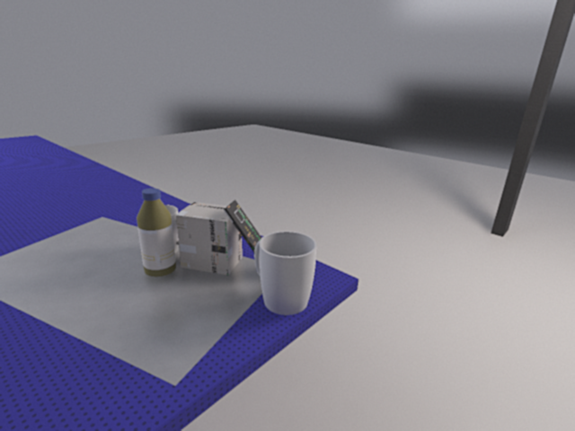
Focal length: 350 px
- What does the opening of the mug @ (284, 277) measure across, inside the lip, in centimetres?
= 8.4
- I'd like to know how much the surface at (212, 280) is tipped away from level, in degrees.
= 0
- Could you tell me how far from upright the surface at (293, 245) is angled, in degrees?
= 1
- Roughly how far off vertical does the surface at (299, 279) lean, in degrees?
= 3
